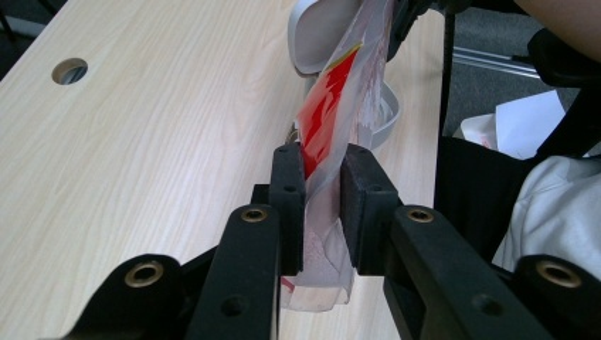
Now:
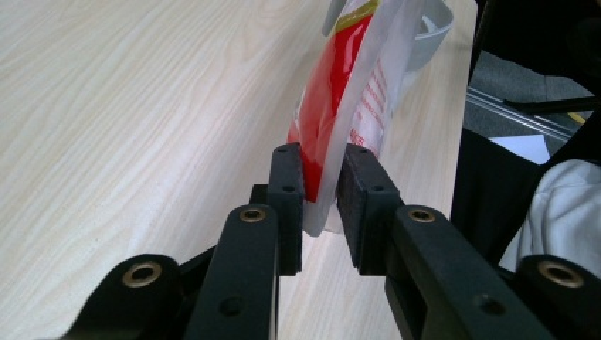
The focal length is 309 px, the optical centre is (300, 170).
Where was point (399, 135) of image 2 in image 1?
hidden
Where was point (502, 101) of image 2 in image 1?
[510, 57]
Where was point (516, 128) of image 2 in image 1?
[529, 83]
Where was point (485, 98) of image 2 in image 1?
[490, 58]
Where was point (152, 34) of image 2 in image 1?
[159, 135]
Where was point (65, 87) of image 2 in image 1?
[106, 202]
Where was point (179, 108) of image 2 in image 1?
[194, 201]
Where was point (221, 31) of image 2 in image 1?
[214, 116]
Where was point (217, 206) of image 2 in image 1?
hidden
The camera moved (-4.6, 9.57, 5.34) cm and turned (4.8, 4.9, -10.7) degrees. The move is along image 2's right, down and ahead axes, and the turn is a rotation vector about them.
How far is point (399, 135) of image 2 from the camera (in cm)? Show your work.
Match in image 1: hidden, so can't triangulate
Depth by eye: about 31.0 cm
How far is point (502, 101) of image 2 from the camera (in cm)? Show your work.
Match in image 1: (510, 57)
Lens distortion: small
Without the rotation = (510, 57) rotated by (-4.8, -4.9, 10.7) degrees = (483, 126)
Shift in y = 126 - 101 = 25 px
Pixels from centre = 126 - 170 = -44 px
Depth = (focal length * move down - pixels from centre * move ahead) / shift = (309 * 9.57 - (-44) * 5.34) / 25 = (2957.13 - (-234.96)) / 25 = 3192.09 / 25 = 127.7 cm
